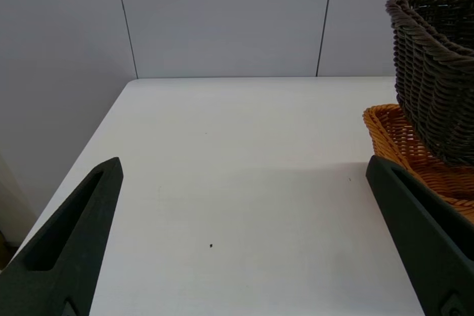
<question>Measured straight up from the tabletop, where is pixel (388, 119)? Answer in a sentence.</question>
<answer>It's 0.077 m up.</answer>
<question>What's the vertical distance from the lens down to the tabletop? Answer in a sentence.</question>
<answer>It's 0.290 m up.</answer>
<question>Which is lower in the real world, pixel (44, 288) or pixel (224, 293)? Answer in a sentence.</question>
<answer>Pixel (224, 293) is lower.</answer>
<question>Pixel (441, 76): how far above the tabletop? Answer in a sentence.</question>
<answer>Its height is 0.180 m.</answer>
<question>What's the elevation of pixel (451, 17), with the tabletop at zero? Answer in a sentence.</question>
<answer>It's 0.193 m up.</answer>
